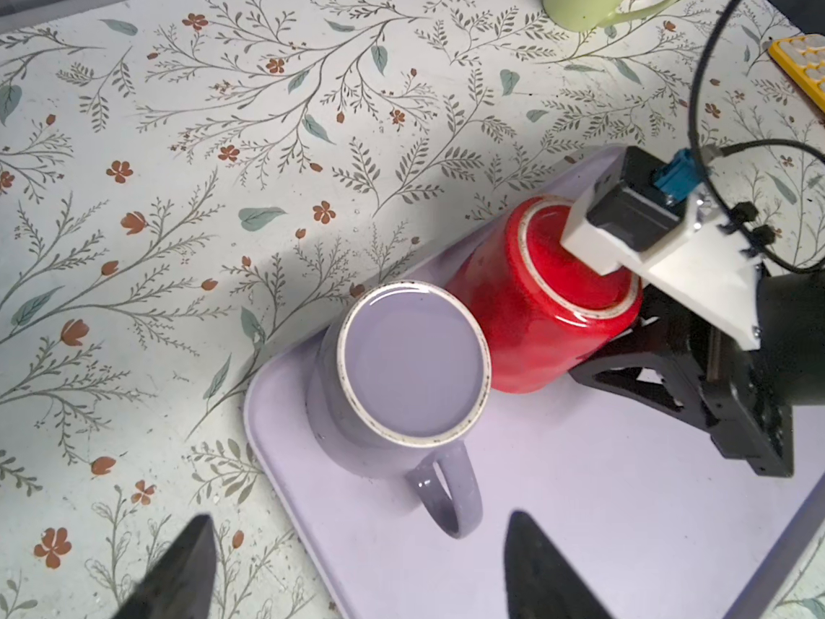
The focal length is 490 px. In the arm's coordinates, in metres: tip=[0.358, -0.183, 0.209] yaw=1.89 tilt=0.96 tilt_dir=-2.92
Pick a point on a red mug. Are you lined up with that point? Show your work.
Red mug: pixel (535, 310)
Where the gripper would land if it went straight down: (306, 541)
Offset right in the picture ≈ 0.104 m
Offset up in the picture ≈ 0.092 m
Picture right, in the arm's axes = (cos(yaw), sin(yaw)) = (cos(1.89), sin(1.89)) = (-0.314, 0.949)
Picture up, in the arm's axes = (-sin(yaw), cos(yaw)) = (-0.949, -0.314)
Move = offset right × picture right + offset up × picture up = 0.104 × (-0.314, 0.949) + 0.092 × (-0.949, -0.314) = (-0.120, 0.070) m
New position = tip + move = (0.358, -0.183) + (-0.120, 0.070) = (0.238, -0.113) m
Distance to move = √((-0.120)² + 0.070²) = 0.139 m
Lined up (within 0.02 m)? 0.139 ≥ 0.02, so no
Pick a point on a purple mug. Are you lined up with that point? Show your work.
Purple mug: pixel (407, 370)
Where the gripper would land if it went straight down: (306, 541)
Offset right in the picture ≈ 0.039 m
Offset up in the picture ≈ 0.064 m
Picture right, in the arm's axes = (cos(yaw), sin(yaw)) = (cos(1.89), sin(1.89)) = (-0.314, 0.949)
Picture up, in the arm's axes = (-sin(yaw), cos(yaw)) = (-0.949, -0.314)
Move = offset right × picture right + offset up × picture up = 0.039 × (-0.314, 0.949) + 0.064 × (-0.949, -0.314) = (-0.073, 0.017) m
New position = tip + move = (0.358, -0.183) + (-0.073, 0.017) = (0.285, -0.166) m
Distance to move = √((-0.073)² + 0.017²) = 0.075 m
Lined up (within 0.02 m)? 0.075 ≥ 0.02, so no
